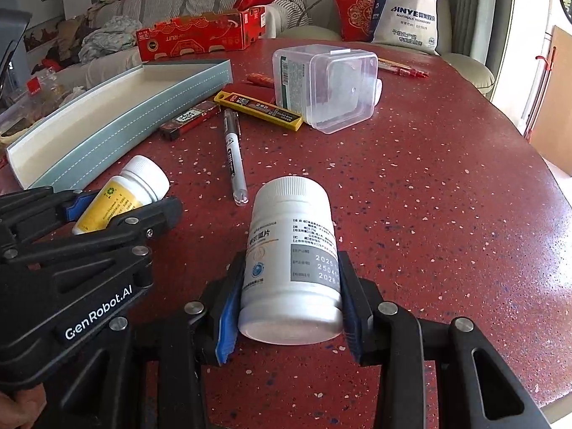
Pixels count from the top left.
Going from the yellow-label bottle at (x=141, y=183) to the larger white grey-label bottle at (x=289, y=302) in camera left/right, up/down and forward/back terms: 8 centimetres right, 4 centimetres down and 5 centimetres back.
For the red carton at (x=231, y=30) versus the larger white grey-label bottle at (x=289, y=302) in the camera frame, the vertical direction is up.
depth from camera, the yellow-label bottle at (x=141, y=183) vs the red carton at (x=231, y=30): closer
